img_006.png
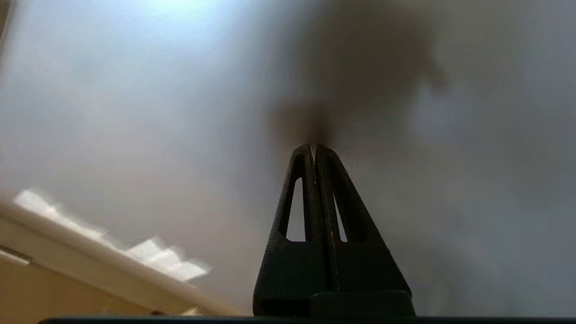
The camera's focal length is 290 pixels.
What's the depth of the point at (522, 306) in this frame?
44.4 centimetres.
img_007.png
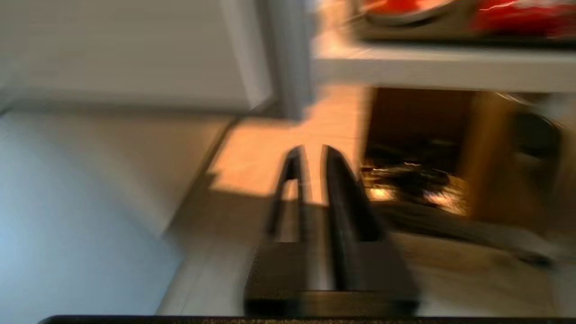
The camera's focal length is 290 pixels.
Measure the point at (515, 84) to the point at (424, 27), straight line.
12.3 centimetres.
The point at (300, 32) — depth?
31.6 centimetres.
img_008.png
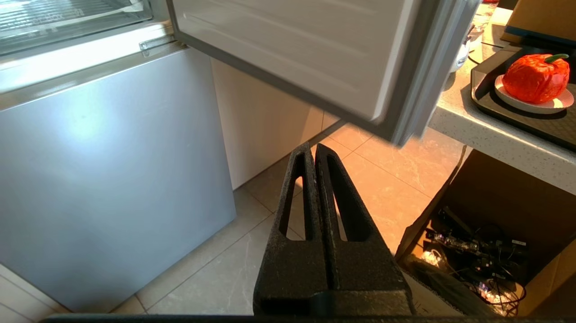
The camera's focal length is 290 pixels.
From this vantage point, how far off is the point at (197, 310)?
104.7 centimetres.
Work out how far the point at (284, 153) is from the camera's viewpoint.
148.5 centimetres.
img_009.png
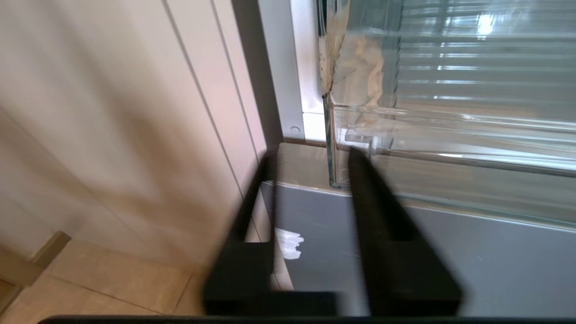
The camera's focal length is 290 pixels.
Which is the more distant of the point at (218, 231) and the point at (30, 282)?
The point at (30, 282).
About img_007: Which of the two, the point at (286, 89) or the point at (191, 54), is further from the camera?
The point at (286, 89).
